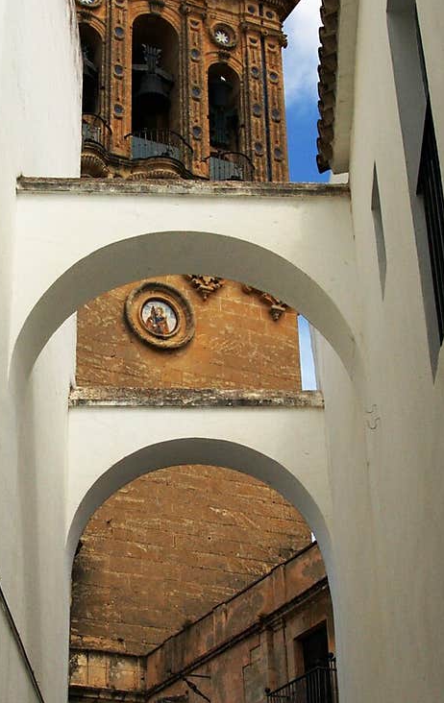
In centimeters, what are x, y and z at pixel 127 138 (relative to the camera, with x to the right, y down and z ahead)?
(-133, -298, 1832)

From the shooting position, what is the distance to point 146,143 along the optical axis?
18.7 metres

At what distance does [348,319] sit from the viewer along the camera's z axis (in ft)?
25.6

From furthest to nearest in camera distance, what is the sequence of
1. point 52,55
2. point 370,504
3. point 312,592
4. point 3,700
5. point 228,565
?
point 228,565
point 312,592
point 52,55
point 370,504
point 3,700

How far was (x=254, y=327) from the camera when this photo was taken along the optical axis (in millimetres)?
17892

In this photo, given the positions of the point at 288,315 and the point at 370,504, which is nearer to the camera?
the point at 370,504

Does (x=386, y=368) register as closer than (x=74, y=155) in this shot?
Yes

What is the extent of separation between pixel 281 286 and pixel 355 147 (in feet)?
3.19

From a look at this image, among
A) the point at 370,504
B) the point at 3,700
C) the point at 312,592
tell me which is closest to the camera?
the point at 3,700

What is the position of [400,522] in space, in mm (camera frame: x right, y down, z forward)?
(864, 833, 6366)

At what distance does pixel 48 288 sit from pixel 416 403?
8.51 ft

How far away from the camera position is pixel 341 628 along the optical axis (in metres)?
9.13

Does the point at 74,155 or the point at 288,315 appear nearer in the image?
the point at 74,155

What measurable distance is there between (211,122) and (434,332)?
15405 millimetres

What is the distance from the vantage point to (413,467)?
5848mm

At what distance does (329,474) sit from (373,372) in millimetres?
2803

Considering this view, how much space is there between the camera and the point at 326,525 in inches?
384

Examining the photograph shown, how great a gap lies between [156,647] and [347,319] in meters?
9.20

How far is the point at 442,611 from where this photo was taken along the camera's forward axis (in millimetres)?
5147

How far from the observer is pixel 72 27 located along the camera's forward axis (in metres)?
11.1

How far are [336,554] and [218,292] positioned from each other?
8775mm

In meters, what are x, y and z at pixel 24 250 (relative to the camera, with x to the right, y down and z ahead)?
(-1.15, -0.59, 7.58)

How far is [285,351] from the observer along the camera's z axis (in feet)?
59.2
